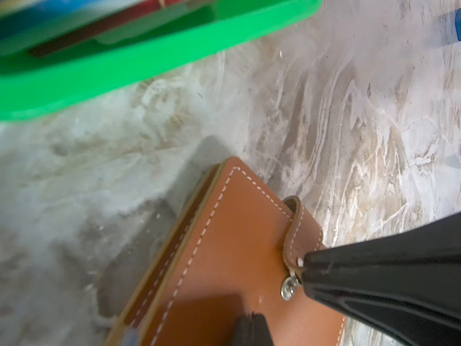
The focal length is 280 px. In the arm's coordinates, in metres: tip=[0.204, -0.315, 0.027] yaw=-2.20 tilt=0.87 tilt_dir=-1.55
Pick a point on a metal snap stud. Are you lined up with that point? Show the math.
Metal snap stud: pixel (289, 287)
Where the gripper would land if it went straight down: (213, 316)
Error right in the image ≈ 0.025 m
Error up in the image ≈ 0.008 m
Image right, in the arm's axes = (cos(yaw), sin(yaw)) = (cos(-2.20), sin(-2.20)) = (-0.589, -0.808)
Image up, in the arm's axes = (-sin(yaw), cos(yaw)) = (0.808, -0.589)
Move = error right × image right + error up × image up = 0.025 × (-0.589, -0.808) + 0.008 × (0.808, -0.589) = (-0.008, -0.025) m
Goal = tip + move = (0.204, -0.315) + (-0.008, -0.025) = (0.196, -0.340) m
Length of the move = √((-0.008)² + (-0.025)²) = 0.026 m
Lined up (within 0.02 m)? 0.026 ≥ 0.02, so no
